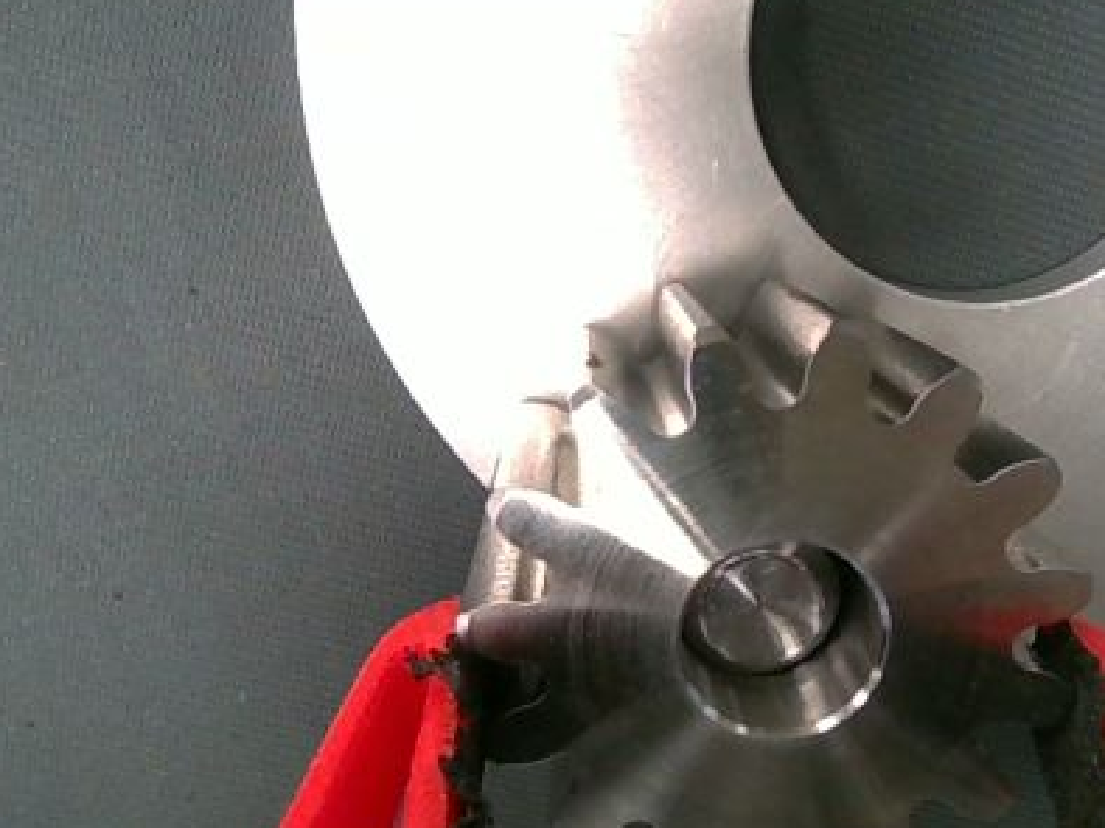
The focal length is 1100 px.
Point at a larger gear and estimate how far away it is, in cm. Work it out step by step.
Position in the image: (761, 590)
Edges: (652, 826), (915, 343)
Span in pixels = √((915 - 652)² + (826 - 343)²) = 550 px
Actual span ≈ 4.4 cm
Depth = focal length · actual span / span in pixels = 1100 · 4.4 / 550 = 8.8 cm
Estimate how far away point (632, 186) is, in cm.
11.1
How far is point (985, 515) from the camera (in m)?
0.083
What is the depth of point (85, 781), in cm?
13.2
